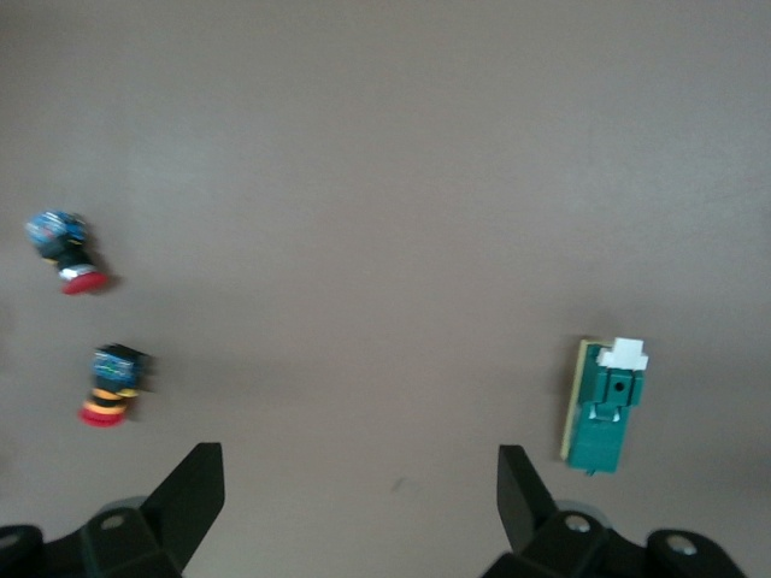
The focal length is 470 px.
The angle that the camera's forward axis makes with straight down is 7 degrees.
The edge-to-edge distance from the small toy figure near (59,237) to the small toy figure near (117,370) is 5.4 cm.
